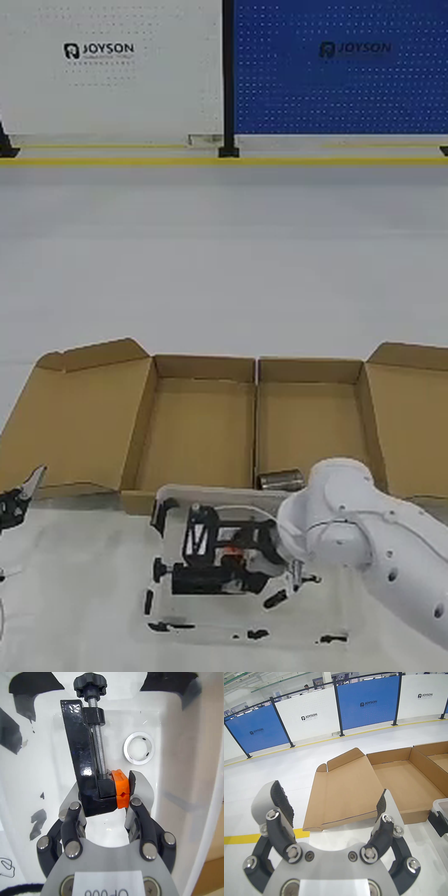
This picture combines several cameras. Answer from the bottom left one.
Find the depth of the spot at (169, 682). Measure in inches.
3.5

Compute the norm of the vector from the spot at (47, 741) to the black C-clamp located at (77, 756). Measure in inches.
4.2

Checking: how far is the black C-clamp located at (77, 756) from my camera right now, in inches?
3.4

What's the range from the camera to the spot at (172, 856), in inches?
2.4

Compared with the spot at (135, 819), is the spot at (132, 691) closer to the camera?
no

